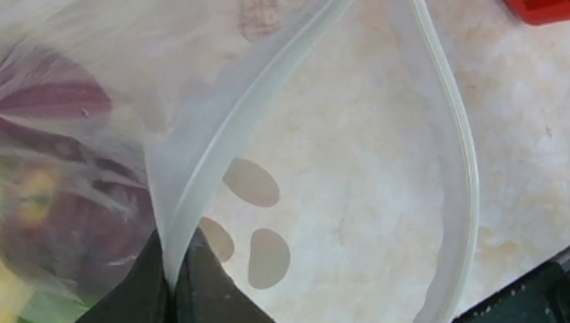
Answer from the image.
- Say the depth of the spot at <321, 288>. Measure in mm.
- Around 407 mm.
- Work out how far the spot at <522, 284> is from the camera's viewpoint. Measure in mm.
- Its depth is about 489 mm.
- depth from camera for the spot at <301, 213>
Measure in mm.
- About 405 mm from the camera.
